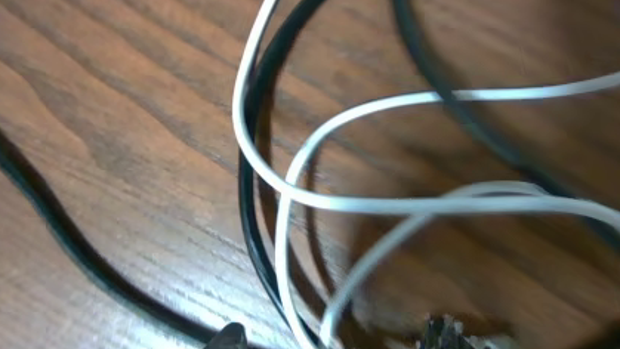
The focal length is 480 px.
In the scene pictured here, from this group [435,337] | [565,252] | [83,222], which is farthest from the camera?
[83,222]

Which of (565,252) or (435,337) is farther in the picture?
(565,252)

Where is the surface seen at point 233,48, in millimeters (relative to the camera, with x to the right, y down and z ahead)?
(-23, -39, 150)

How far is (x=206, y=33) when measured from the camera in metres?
0.152

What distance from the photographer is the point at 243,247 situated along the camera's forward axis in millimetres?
145

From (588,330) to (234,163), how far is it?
0.370 feet

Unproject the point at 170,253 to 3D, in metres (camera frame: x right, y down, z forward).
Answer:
(-0.043, 0.025, 0.148)

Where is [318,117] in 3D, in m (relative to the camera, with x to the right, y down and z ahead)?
(0.003, -0.017, 0.145)

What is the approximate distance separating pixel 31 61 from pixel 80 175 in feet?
0.135

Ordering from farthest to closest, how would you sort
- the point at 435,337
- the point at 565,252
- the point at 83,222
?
1. the point at 83,222
2. the point at 565,252
3. the point at 435,337

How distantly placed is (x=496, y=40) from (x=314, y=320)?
0.098 meters

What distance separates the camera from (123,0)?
0.157 meters

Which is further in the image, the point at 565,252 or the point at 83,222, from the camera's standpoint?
the point at 83,222

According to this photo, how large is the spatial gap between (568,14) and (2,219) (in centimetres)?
18.5

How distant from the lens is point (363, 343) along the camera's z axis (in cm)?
13.8

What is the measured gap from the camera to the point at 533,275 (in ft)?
0.435

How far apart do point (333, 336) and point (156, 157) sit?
0.253 ft

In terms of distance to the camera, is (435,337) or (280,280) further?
(280,280)

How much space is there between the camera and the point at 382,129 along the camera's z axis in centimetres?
14.2

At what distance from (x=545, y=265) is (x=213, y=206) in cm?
9.8

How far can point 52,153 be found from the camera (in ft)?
0.513

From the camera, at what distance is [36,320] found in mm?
153

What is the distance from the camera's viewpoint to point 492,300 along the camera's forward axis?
5.26 inches
